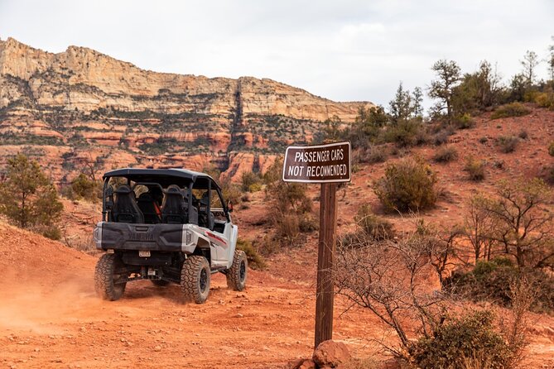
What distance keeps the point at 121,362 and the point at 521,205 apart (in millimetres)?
14890

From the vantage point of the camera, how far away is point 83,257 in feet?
41.8

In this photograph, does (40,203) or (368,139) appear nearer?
(40,203)

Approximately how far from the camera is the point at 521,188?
15602mm

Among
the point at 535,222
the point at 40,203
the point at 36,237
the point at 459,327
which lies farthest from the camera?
the point at 40,203

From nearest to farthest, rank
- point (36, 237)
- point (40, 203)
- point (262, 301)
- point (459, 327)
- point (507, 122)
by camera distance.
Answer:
1. point (459, 327)
2. point (262, 301)
3. point (36, 237)
4. point (40, 203)
5. point (507, 122)

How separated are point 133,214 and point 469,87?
34687 mm

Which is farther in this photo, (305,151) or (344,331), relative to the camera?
(344,331)

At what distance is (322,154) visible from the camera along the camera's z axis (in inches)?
206

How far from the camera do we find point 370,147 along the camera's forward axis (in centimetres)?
3381

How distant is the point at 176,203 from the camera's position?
8.97m

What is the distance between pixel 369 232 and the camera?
59.7ft

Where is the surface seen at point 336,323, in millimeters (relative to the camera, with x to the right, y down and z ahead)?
(973, 2277, 8016)

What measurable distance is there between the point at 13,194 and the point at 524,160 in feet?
84.3

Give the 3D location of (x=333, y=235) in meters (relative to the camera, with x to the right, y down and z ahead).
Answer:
(0.58, 0.53, 5.07)

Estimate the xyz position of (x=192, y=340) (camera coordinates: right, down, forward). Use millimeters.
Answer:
(-1151, 2128, 6695)

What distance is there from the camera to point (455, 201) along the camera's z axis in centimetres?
2266

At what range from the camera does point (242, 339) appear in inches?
270

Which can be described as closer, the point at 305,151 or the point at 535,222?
the point at 305,151

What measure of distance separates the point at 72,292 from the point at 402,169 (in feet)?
52.9

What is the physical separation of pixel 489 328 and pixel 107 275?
656cm

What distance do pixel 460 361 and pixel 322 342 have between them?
133 centimetres

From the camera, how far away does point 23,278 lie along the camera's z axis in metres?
10.2
